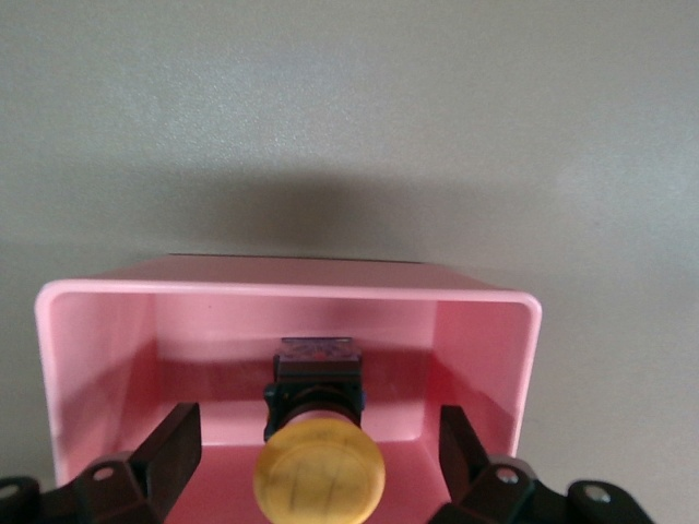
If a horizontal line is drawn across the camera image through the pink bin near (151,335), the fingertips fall below it.
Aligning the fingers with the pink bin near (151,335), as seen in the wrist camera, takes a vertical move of 0.028 m up.
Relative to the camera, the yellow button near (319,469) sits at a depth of 0.117 m.
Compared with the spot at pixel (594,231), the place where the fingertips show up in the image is lower.
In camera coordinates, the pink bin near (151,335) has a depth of 0.177 m.
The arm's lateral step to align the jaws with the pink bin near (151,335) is 0.074 m left.
